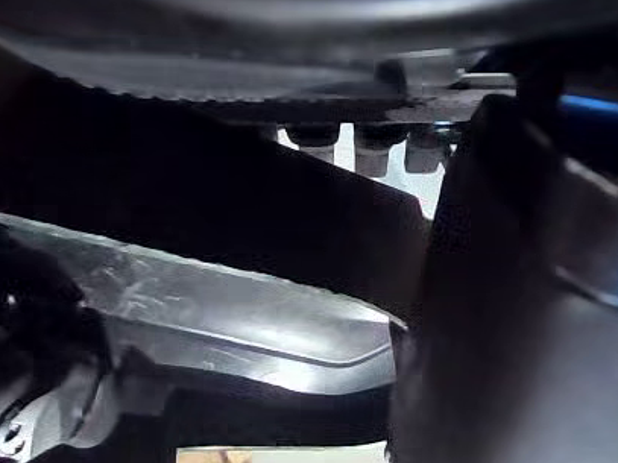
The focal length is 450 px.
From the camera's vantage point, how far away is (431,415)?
0.066 m

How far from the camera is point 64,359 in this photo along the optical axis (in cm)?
17.4

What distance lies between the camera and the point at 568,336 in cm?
4.5

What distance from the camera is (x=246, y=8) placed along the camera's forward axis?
0.047 metres

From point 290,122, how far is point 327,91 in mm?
33

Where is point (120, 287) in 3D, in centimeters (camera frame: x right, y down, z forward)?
(-6.8, 2.0, 17.4)

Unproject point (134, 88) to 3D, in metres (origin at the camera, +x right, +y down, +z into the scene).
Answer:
(-0.024, -0.020, 0.064)

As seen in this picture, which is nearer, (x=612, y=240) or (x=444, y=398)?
(x=612, y=240)

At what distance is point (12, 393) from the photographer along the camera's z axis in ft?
0.463

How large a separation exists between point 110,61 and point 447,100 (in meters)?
0.051

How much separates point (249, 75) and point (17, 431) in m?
0.145

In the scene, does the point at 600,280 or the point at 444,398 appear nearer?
the point at 600,280

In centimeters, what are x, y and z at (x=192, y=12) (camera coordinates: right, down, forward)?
(-1.2, -2.3, 4.8)

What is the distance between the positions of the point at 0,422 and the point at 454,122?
5.82 inches

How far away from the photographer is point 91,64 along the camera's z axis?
0.186 feet

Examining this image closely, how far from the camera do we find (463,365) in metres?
0.058

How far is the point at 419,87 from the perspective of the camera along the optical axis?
6.0cm

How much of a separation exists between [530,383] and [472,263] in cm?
1.5

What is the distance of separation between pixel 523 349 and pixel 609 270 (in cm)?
1.3

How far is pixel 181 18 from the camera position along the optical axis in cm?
4.9
